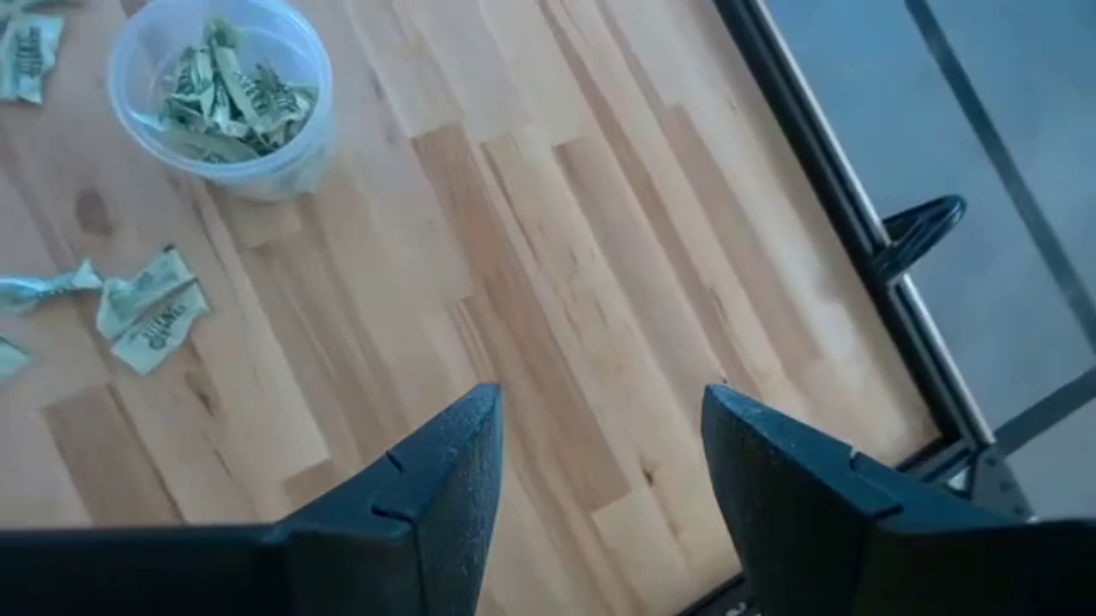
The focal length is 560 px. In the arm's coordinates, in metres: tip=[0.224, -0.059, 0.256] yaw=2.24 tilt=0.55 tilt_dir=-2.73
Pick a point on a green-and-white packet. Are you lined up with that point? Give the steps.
Green-and-white packet: pixel (146, 343)
Where the gripper would land: (512, 403)
Offset right in the picture ≈ -0.226 m
Offset up in the picture ≈ 0.035 m
Picture right, in the arm's axes = (cos(yaw), sin(yaw)) = (cos(2.24), sin(2.24)) = (-0.620, 0.784)
Picture up, in the arm's axes = (-sin(yaw), cos(yaw)) = (-0.784, -0.620)
Move = offset right × picture right + offset up × picture up = -0.226 × (-0.620, 0.784) + 0.035 × (-0.784, -0.620) = (0.113, -0.199) m
Goal = tip + move = (0.224, -0.059) + (0.113, -0.199) = (0.337, -0.258) m
Length of the move = √(0.113² + (-0.199)²) = 0.229 m
Lined up (within 0.02 m)? 0.229 ≥ 0.02, so no
